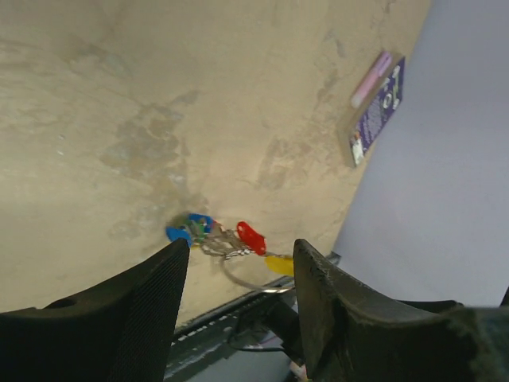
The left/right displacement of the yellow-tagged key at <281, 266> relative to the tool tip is 0.03 m to the right.
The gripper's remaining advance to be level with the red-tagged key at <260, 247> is 0.10 m.
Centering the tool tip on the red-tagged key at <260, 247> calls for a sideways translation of 0.01 m to the right.
